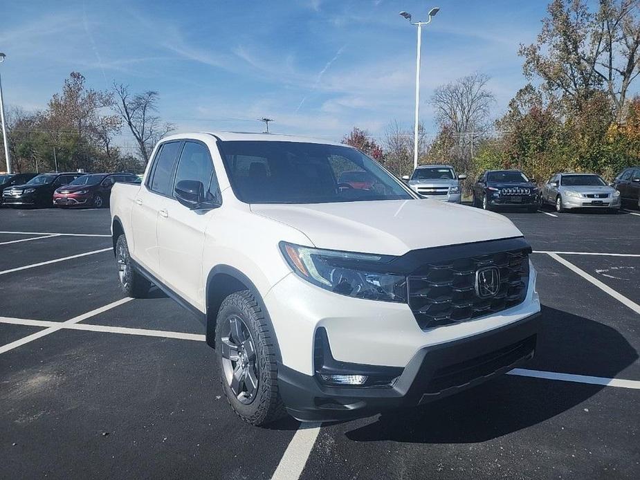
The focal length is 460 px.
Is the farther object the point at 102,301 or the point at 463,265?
the point at 102,301

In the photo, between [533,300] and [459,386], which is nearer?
[459,386]

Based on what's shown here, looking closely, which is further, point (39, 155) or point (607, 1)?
point (39, 155)

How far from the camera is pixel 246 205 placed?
3059 mm

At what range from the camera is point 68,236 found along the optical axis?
11320mm

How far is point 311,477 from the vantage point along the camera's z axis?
2.43m

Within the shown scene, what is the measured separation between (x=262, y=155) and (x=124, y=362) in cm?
207

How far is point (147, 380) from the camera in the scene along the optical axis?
3.52m

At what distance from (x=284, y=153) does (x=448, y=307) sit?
2.05 meters

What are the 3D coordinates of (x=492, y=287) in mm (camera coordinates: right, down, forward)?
(976, 268, 2613)

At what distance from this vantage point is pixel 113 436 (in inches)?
110

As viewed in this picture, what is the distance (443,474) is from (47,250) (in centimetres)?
932

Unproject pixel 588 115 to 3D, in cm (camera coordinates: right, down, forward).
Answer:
(1379, -638, 2378)

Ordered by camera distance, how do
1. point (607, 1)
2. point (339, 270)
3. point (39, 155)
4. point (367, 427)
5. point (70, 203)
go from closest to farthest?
point (339, 270), point (367, 427), point (70, 203), point (607, 1), point (39, 155)

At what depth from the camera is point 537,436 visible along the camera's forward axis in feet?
9.07

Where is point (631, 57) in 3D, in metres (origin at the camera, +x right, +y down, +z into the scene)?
(19.66, -11.56, 29.23)

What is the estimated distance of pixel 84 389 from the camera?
3.38 metres

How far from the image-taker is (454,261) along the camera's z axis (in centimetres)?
247

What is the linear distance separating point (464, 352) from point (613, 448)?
1.14 metres

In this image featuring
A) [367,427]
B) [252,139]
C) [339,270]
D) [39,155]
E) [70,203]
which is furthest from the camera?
[39,155]

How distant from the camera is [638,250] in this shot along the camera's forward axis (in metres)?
8.81

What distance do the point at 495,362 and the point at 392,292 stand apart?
83cm

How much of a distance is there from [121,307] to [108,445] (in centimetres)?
289
